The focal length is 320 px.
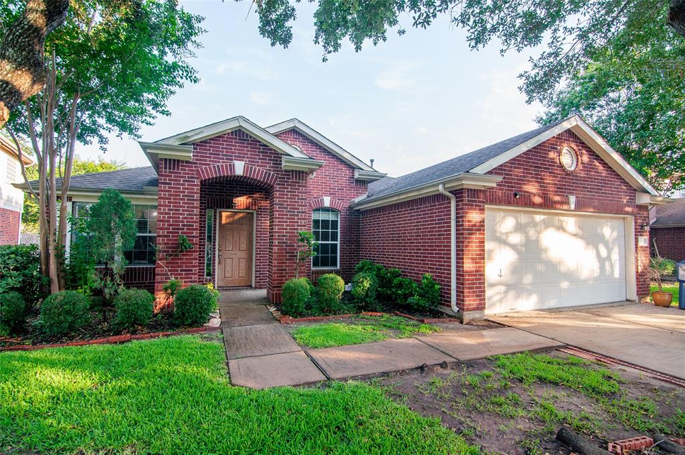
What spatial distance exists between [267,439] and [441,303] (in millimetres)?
5289

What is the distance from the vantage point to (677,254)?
16.8 m

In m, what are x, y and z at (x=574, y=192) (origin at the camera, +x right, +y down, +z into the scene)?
(5.80, -0.88, 7.93)

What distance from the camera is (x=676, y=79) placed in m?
8.12

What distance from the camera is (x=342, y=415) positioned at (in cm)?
281

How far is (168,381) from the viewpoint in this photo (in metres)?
3.46

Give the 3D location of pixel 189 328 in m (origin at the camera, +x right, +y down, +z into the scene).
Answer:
(-2.72, 1.81, 5.64)

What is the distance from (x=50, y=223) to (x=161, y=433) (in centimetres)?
628

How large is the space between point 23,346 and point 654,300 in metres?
13.6

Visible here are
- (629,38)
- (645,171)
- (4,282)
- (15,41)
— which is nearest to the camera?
(15,41)

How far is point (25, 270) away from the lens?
6121 millimetres

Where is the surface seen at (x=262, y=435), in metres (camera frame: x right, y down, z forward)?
(-0.63, 1.65, 2.51)

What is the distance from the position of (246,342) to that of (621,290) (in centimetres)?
999

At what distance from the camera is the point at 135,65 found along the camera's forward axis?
273 inches

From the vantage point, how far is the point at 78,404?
2.96 m

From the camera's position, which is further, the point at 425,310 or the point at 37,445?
the point at 425,310

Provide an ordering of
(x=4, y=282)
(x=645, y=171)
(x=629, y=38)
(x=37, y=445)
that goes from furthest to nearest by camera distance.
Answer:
(x=645, y=171), (x=629, y=38), (x=4, y=282), (x=37, y=445)

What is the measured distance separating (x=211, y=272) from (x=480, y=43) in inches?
365

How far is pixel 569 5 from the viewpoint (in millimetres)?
6223

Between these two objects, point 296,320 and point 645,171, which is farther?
point 645,171

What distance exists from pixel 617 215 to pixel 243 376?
10.2m

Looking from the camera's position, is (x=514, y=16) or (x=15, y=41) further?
(x=514, y=16)

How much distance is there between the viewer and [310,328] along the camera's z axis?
19.0 ft
